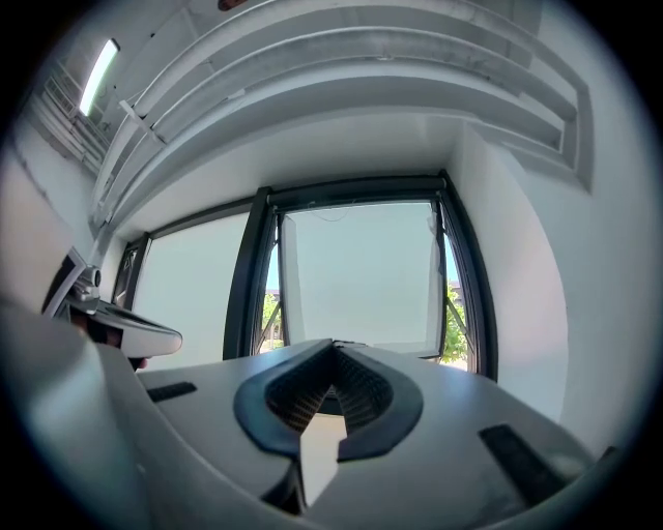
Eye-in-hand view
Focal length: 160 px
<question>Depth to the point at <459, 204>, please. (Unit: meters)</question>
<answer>0.525 m or so.</answer>
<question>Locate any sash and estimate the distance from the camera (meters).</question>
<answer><357, 274>, 0.740 m</answer>
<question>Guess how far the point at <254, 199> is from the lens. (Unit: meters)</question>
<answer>0.729 m or so.</answer>
